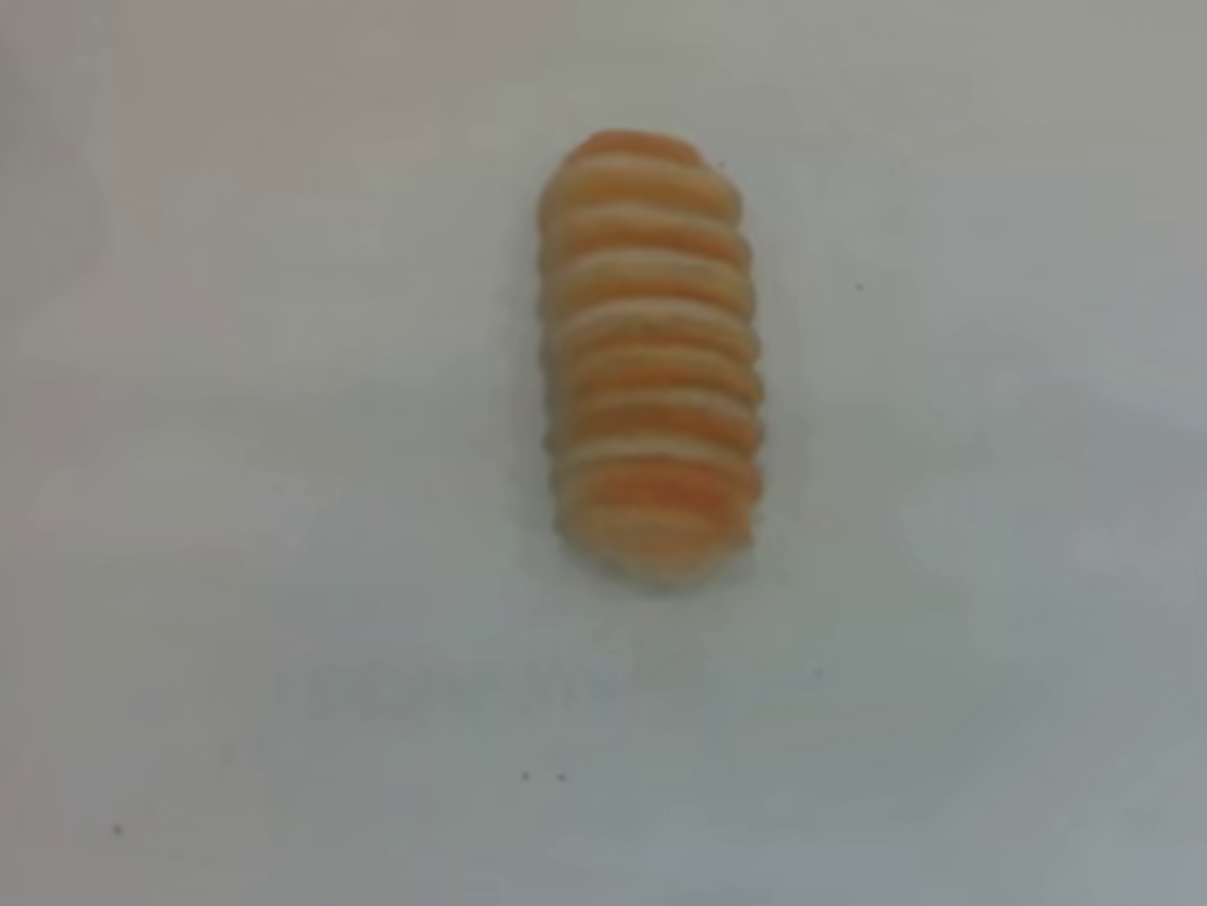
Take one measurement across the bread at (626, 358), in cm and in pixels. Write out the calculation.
Real span ~ 6.3 cm
Opposite edges: (546, 362), (760, 352)
Apparent span = sqrt((760 - 546)**2 + (362 - 352)**2) = 214 px
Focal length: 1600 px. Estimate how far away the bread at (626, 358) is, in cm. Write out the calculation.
Distance = focal length * real span / apparent span = 1600 * 6.3 / 214 = 47.1 cm
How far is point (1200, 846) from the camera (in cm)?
44.8
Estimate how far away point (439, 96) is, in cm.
54.7
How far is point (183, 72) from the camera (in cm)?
54.4
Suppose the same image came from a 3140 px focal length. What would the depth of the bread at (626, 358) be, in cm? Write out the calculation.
Distance = focal length * real span / apparent span = 3140 * 6.3 / 214 = 92.4 cm
